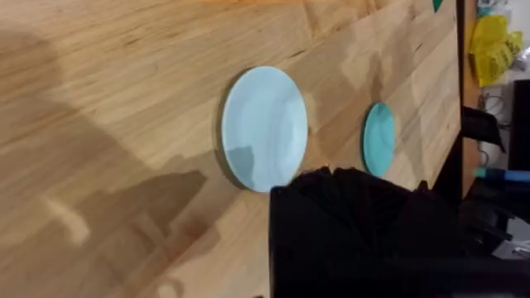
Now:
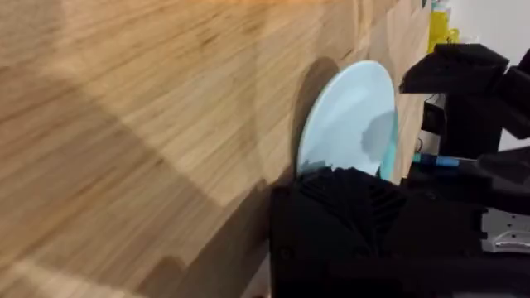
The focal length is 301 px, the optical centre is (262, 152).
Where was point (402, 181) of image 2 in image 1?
[423, 185]
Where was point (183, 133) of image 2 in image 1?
[111, 96]
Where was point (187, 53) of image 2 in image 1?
[113, 49]
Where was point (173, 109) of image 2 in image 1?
[103, 81]
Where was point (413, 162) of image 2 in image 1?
[477, 177]
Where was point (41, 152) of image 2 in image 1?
[18, 93]
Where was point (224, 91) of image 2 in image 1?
[146, 73]
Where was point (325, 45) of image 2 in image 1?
[262, 47]
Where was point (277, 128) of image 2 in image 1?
[205, 104]
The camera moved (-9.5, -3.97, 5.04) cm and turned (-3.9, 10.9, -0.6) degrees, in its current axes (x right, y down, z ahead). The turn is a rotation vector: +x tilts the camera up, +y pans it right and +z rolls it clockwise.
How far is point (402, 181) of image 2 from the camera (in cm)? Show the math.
Match in image 1: (423, 185)
Lens distortion: small
Corrected for the turn = (423, 185) rotated by (3.9, -10.9, 0.6) degrees = (355, 164)
Disparity in x = 355 - 402 = -47 px
Pixels from centre = 355 - 262 = 93 px
Depth = (focal length * move right - pixels from centre * move ahead) / disparity = (301 * (-9.5) - 93 * 5.04) / (-47) = (-2859.5 - 468.72) / (-47) = -3328.22 / (-47) = 70.8 cm
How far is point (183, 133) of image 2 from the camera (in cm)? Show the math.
Match in image 1: (111, 96)
Lens distortion: small
Corrected for the turn = (111, 96) rotated by (3.9, -10.9, 0.6) degrees = (28, 64)
Disparity in x = 28 - 183 = -155 px
Pixels from centre = 28 - 262 = -234 px
Depth = (focal length * move right - pixels from centre * move ahead) / disparity = (301 * (-9.5) - (-234) * 5.04) / (-155) = (-2859.5 - (-1179.36)) / (-155) = -1680.14 / (-155) = 10.8 cm
